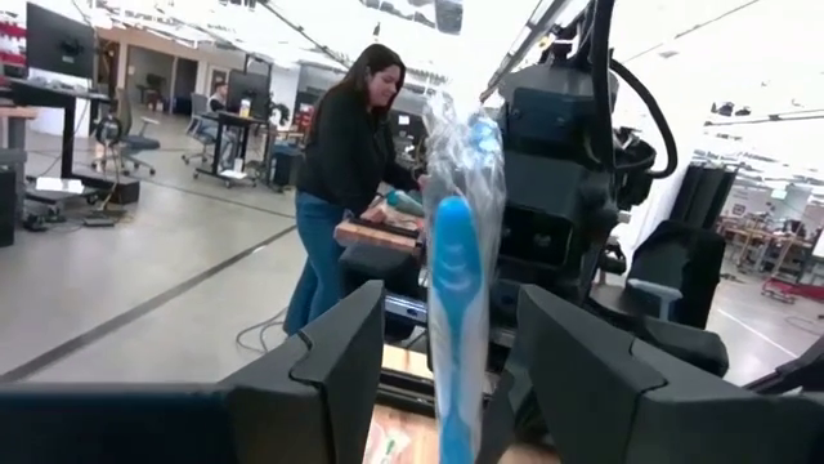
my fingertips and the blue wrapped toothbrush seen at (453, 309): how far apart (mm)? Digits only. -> 14
